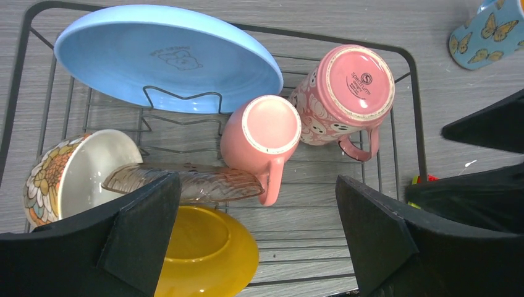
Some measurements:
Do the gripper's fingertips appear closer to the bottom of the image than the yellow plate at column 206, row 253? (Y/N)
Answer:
N.
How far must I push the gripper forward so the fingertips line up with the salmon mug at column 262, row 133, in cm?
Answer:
8.9 centimeters.
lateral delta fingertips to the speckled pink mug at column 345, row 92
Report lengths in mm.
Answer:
Right: 86 millimeters.
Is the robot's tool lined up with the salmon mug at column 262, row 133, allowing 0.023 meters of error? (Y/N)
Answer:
N.
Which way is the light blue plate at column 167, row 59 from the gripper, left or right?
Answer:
Left.
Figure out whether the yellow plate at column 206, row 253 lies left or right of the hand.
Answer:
Left.
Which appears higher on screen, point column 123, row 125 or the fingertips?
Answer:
Point column 123, row 125.
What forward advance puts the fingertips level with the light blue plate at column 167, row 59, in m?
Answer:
0.155 meters.
